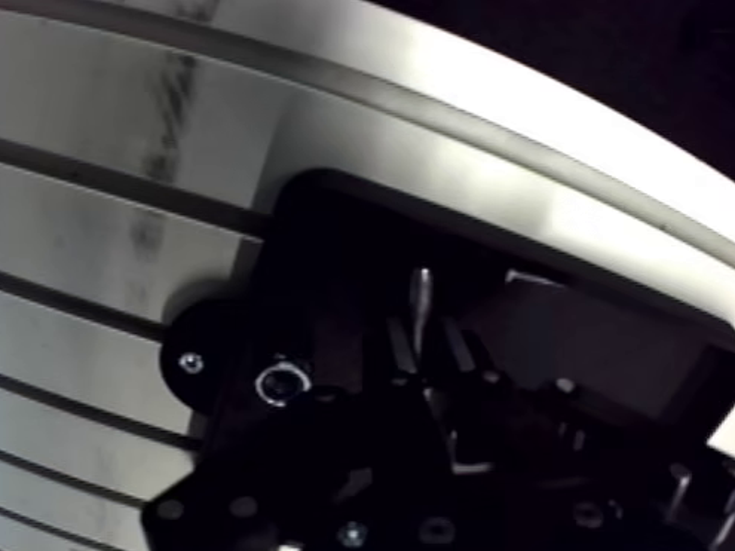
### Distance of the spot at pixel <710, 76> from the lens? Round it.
98 cm

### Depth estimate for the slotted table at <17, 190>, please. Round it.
16 cm

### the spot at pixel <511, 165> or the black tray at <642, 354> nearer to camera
The spot at pixel <511, 165>

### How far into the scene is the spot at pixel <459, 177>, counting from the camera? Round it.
17 cm

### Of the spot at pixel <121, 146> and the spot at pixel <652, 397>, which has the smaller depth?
The spot at pixel <121, 146>

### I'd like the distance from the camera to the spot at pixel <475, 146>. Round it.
17 cm

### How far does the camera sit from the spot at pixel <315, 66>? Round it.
15 cm

